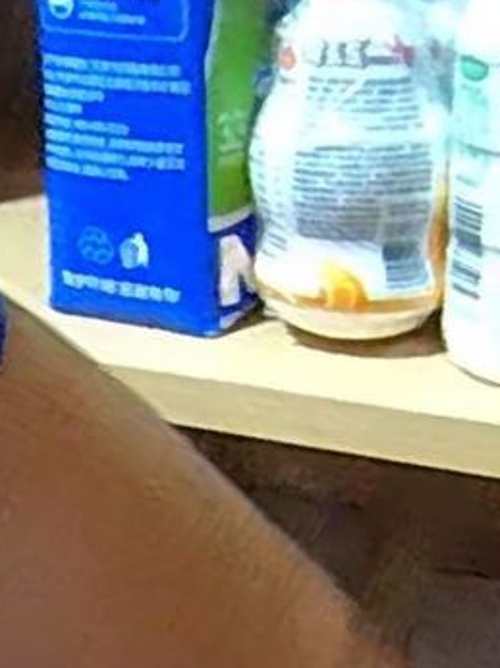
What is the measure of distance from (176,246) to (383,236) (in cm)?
6.4

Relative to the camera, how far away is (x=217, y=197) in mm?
351

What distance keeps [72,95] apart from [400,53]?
0.317ft

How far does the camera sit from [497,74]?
29.1 cm

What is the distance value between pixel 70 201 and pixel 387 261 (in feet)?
0.321

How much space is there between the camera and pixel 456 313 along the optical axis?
326 mm

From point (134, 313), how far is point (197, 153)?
56 millimetres

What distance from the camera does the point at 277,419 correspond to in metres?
0.332

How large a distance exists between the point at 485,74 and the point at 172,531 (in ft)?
0.438

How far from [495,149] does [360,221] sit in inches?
1.76

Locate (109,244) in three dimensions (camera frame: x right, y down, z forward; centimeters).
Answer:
(-4.1, -2.7, 36.2)

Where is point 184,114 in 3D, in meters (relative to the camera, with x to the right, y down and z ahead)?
(-0.018, -0.061, 0.338)

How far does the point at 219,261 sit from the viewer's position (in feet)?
1.175

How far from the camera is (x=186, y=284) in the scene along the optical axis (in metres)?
0.360

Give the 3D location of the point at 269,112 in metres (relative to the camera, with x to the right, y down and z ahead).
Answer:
(0.005, -0.062, 0.335)

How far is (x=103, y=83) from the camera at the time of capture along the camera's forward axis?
344mm

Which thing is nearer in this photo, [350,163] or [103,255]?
[350,163]

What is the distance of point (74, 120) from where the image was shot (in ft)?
1.159

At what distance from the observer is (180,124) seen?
1.114 ft
